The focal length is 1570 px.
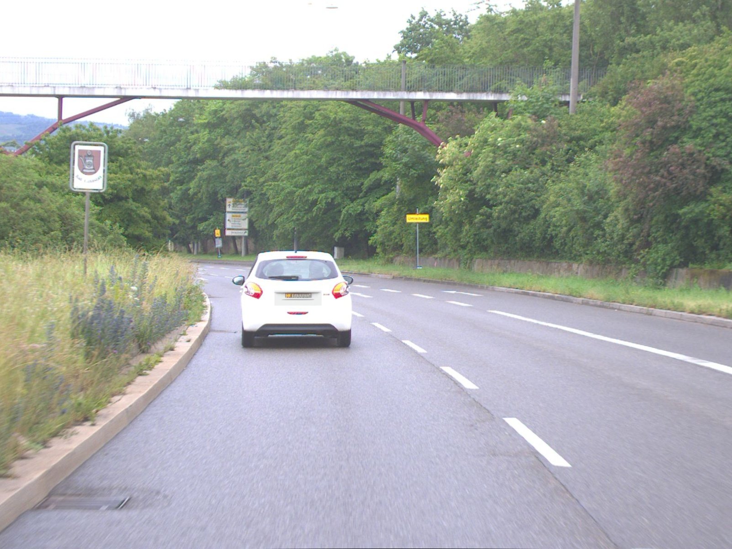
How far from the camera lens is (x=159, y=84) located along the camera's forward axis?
232 ft

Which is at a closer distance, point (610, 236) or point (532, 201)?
point (610, 236)

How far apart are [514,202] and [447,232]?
17926mm

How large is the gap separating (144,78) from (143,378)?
52.3 m

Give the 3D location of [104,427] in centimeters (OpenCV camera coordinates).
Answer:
(-200, 116, 1205)

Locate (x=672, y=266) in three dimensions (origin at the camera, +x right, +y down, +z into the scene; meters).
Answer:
(8.20, -0.21, 41.84)

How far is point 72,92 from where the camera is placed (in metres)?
66.3

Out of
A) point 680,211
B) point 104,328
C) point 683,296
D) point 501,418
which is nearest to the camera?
point 501,418

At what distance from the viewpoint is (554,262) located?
183 ft

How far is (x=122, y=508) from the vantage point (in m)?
9.45

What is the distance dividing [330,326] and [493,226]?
114ft

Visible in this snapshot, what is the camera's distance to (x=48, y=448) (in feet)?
34.9

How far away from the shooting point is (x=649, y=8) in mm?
78271

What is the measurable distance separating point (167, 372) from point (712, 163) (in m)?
23.9

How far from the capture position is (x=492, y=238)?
6494 cm

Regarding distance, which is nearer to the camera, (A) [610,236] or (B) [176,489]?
(B) [176,489]

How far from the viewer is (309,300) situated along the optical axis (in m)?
22.8

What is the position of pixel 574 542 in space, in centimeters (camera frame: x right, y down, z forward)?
(111, 142, 832)

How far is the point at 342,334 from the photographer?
23231 mm

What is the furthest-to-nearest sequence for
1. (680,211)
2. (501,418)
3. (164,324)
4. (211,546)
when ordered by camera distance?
1. (680,211)
2. (164,324)
3. (501,418)
4. (211,546)

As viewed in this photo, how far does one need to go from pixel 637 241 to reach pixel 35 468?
3728cm

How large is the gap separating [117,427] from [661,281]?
31296mm

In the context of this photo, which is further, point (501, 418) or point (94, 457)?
point (501, 418)
